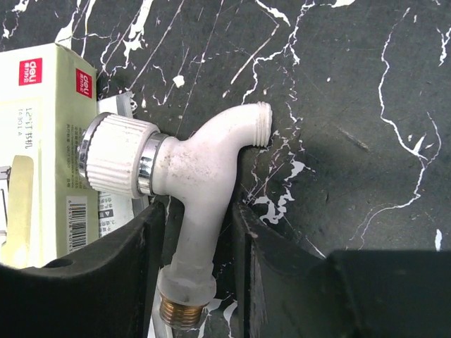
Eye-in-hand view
How far apart sideways are the gripper tips and the yellow-green box at pixel (12, 141), and in what direction?
1: right: 8 centimetres
2: left: 8 centimetres
-> 2
Along the line the hand is pointing, how far ahead of the fingertips does the yellow-green box at pixel (12, 141) lie?
1: 15 centimetres
2: 4 centimetres
3: 2 centimetres
4: 8 centimetres
-> 3
Can you tell me the distance from the gripper's fingers to the white faucet at pixel (202, 177)? Round it.
-> 2 centimetres
